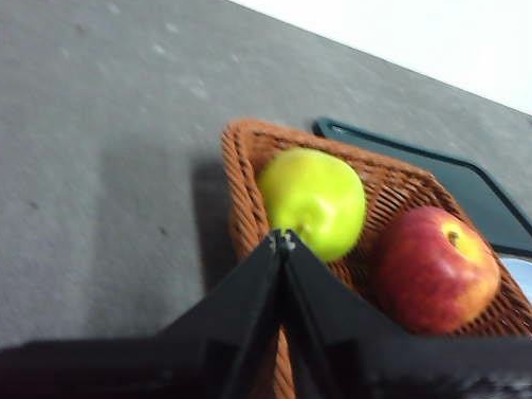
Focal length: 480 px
In the gripper's forward direction, the gap from the tips to the pear seen at [314, 199] measures 12.5 cm.
The side of the gripper that the pear seen at [314, 199] is on is the right.
Centering the tool tip on the basket seen at [242, 174] calls for a sideways translation of 2.3 cm left.
The forward offset of the basket seen at [242, 174] from the gripper's fingertips along the approach axis is 14.0 cm.
